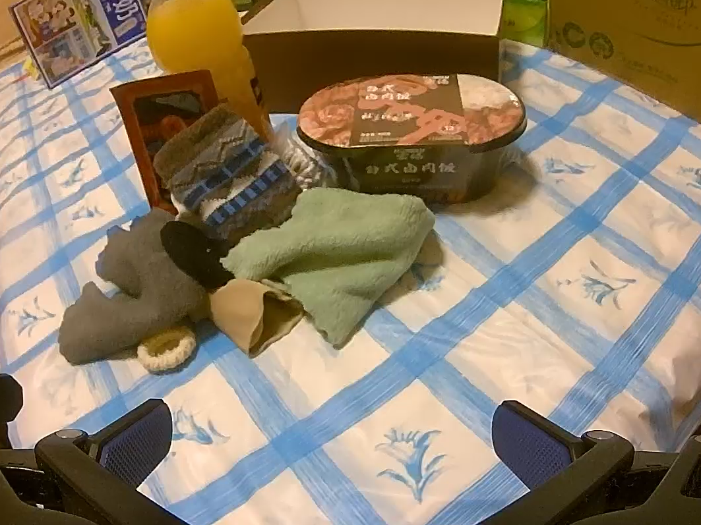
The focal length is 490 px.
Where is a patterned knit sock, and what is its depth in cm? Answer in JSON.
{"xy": [217, 168], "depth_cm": 41.4}
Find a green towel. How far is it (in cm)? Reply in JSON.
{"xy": [345, 245], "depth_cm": 37.8}
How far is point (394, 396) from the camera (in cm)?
34.5
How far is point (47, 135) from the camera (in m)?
0.741
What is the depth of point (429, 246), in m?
0.430
